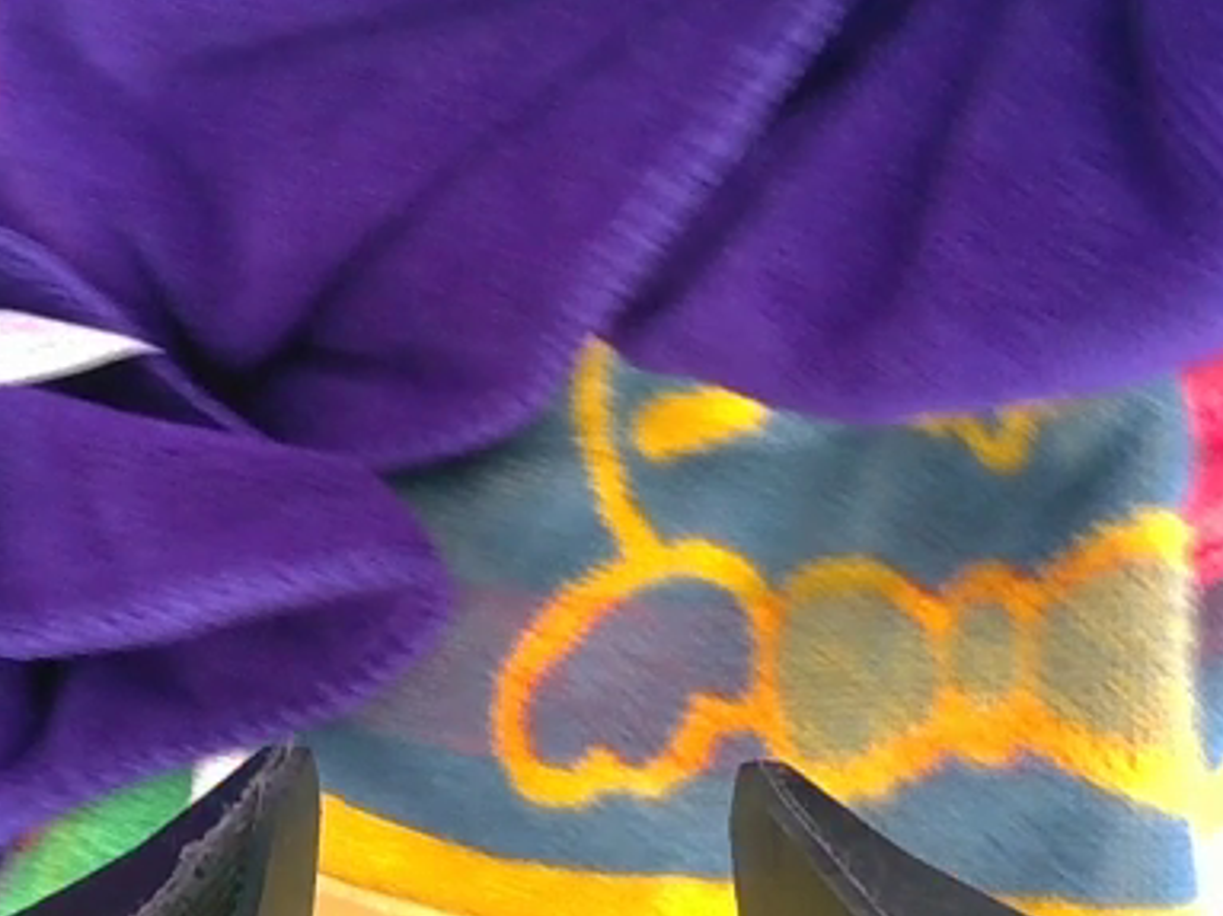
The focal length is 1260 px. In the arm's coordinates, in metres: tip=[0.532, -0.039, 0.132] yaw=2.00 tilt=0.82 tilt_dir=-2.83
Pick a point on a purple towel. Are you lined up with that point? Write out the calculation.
Purple towel: pixel (873, 142)
Where the gripper would land if it went straight down: (485, 728)
Gap right in the picture ≈ 0.039 m
Gap up in the picture ≈ 0.075 m
Picture right, in the arm's axes = (cos(yaw), sin(yaw)) = (cos(2.00), sin(2.00)) = (-0.416, 0.909)
Picture up, in the arm's axes = (-sin(yaw), cos(yaw)) = (-0.909, -0.416)
Move = gap right × picture right + gap up × picture up = 0.039 × (-0.416, 0.909) + 0.075 × (-0.909, -0.416) = (-0.084, 0.004) m
Goal = tip + move = (0.532, -0.039) + (-0.084, 0.004) = (0.448, -0.035) m
Distance to move = √((-0.084)² + 0.004²) = 0.084 m
Lined up (within 0.02 m)? 0.084 ≥ 0.02, so no
